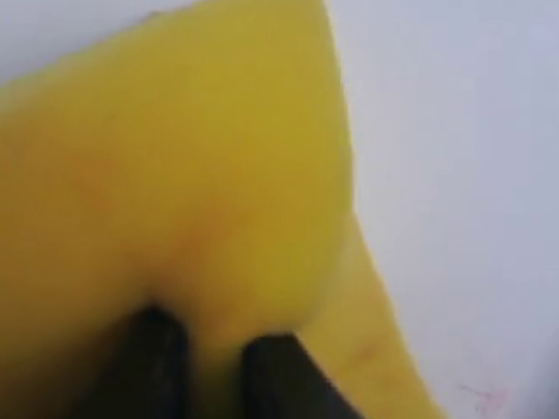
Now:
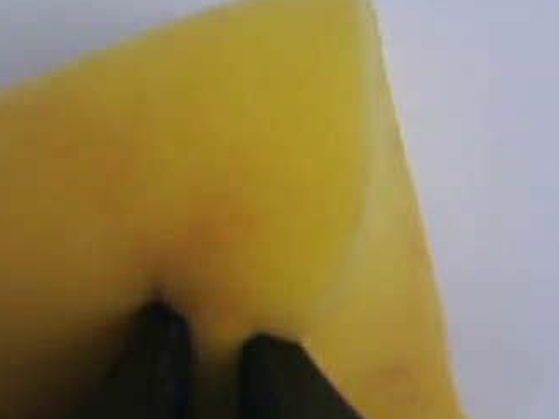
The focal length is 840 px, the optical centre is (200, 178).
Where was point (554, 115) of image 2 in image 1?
[43, 16]
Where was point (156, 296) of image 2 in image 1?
moved
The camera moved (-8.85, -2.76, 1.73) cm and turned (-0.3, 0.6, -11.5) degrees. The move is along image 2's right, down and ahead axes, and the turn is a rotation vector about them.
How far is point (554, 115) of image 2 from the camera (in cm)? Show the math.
In image 1: (43, 16)
Lens distortion: small
With the camera's turn undone = (43, 16) rotated by (0.3, -0.6, 11.5) degrees = (70, -18)
Shift in x = 70 - 554 = -484 px
Pixels from centre = 70 - 200 = -130 px
Depth = (focal length × move right - pixels from centre × move ahead) / shift = (840 × (-8.85) - (-130) × 1.73) / (-484) = (-7434 - (-224.9)) / (-484) = -7209.1 / (-484) = 14.9 cm
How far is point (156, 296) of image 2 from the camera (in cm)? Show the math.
In image 1: it moved, so can't triangulate
Depth by eye ≈ 12.2 cm
